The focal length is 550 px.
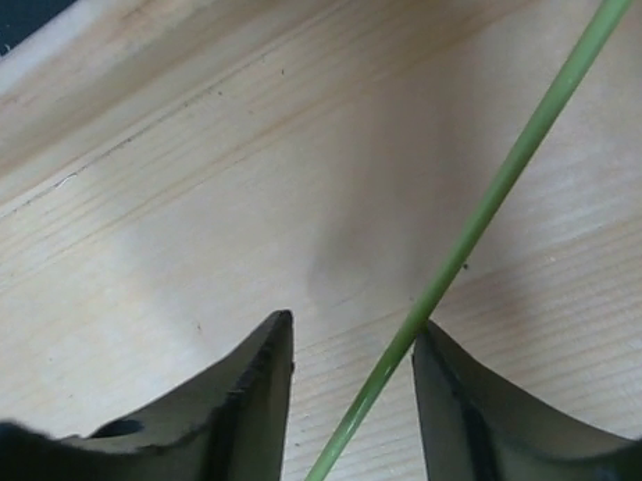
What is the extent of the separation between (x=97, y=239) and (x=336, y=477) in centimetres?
11.0

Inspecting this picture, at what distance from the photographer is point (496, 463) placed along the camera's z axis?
5.8 cm

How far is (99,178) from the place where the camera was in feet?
0.585

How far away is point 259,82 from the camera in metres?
0.159

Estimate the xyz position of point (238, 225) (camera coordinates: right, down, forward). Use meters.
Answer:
(-0.025, -0.004, 0.169)

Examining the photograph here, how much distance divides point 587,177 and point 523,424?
0.087 meters

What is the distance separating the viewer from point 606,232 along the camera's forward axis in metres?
0.140

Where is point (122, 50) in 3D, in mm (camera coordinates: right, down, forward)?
(-48, -46, 136)

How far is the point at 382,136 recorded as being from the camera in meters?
0.152

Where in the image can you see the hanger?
(517, 159)

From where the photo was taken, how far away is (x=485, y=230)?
0.487ft

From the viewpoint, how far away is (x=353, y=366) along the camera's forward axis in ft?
0.545

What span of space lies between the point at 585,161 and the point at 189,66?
111 mm

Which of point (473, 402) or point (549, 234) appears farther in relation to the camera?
point (549, 234)

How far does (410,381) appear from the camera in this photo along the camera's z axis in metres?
0.162

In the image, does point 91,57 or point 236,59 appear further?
point 236,59

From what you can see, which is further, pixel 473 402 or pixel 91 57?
pixel 91 57

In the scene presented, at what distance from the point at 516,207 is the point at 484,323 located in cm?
3.4
